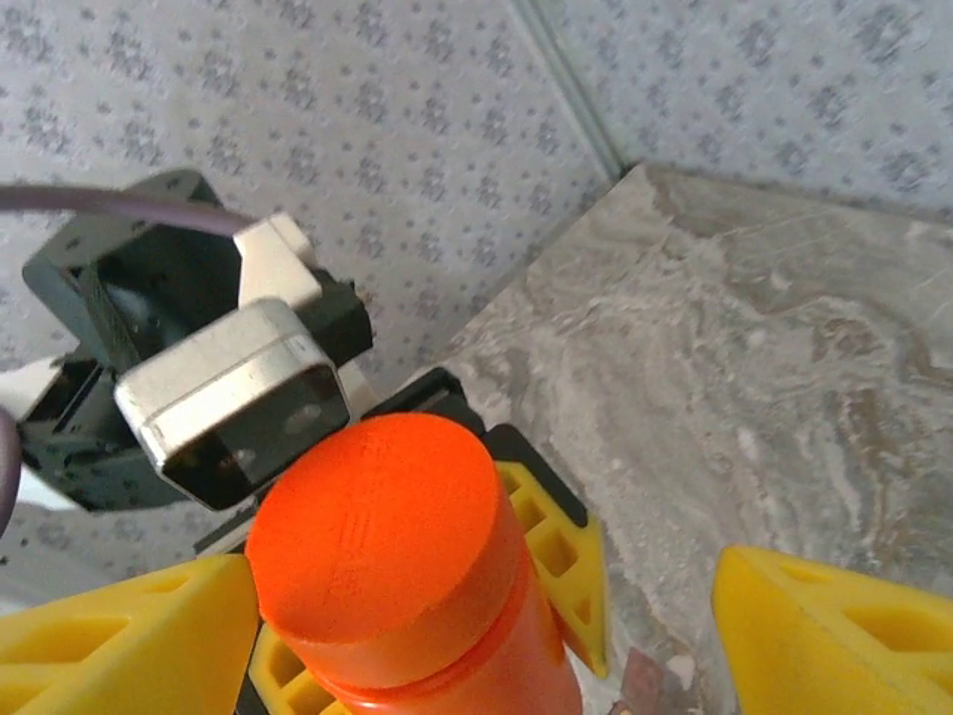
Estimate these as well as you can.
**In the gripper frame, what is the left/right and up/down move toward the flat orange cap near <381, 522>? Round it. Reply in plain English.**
2 centimeters left and 0 centimeters up, then it's aligned.

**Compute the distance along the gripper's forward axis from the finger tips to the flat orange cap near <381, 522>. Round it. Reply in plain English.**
Around 1 centimeter forward.

